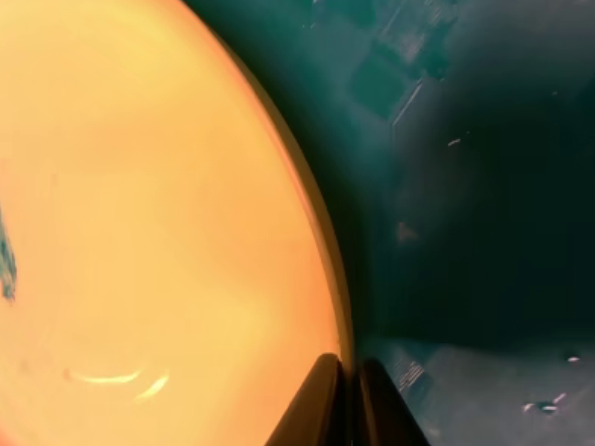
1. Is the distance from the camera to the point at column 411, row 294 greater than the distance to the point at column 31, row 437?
No.
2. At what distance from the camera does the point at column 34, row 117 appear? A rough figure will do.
0.13 metres.
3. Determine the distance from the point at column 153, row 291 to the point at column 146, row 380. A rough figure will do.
0.03 metres.
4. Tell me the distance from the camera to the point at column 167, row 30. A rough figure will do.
0.11 metres.
